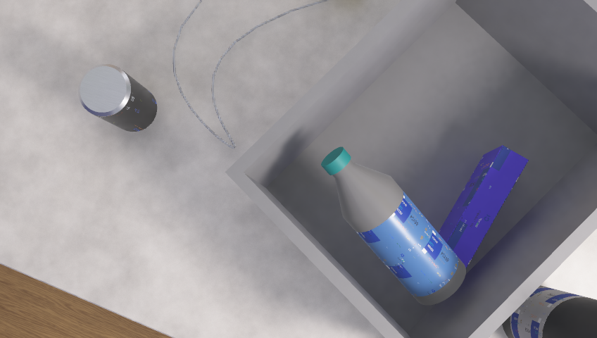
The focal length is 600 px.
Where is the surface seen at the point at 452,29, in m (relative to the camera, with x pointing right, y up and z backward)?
(0.216, 0.195, -0.838)

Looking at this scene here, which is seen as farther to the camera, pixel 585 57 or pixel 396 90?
pixel 396 90

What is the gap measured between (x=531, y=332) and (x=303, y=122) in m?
0.352

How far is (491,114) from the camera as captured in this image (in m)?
0.823

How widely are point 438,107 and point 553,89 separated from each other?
0.155 metres

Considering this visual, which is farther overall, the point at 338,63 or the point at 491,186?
the point at 491,186

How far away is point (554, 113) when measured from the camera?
2.686ft

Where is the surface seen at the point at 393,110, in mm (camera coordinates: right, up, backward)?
(133, 81, -830)

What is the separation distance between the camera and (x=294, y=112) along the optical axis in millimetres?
617

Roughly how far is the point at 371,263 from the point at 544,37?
1.182 ft

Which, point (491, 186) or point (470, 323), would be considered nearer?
point (470, 323)

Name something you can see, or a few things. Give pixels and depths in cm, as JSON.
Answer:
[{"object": "bottle", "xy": [395, 229], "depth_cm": 62.2}, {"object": "box", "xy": [481, 201], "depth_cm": 72.0}, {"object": "can", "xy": [117, 98], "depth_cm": 72.9}]

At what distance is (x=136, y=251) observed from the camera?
32.72 inches

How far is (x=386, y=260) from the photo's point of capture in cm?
64.8

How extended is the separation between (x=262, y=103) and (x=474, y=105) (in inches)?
11.57

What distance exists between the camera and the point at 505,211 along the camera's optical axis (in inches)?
31.81

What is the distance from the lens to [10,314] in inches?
63.69

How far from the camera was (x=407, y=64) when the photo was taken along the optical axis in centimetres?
83.6
